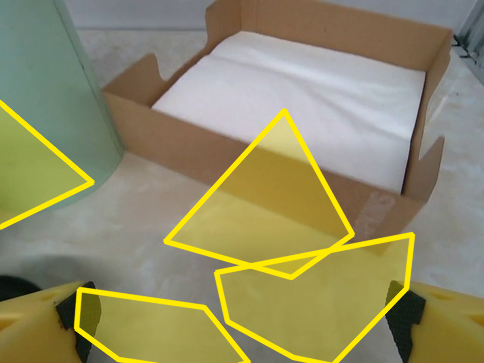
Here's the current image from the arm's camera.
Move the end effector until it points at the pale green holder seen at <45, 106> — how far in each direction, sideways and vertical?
left 10.8cm and up 4.1cm
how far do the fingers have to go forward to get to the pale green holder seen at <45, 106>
9.6cm
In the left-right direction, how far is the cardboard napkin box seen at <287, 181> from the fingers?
right 2.6cm
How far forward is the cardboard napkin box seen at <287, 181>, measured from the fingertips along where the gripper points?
8.9cm
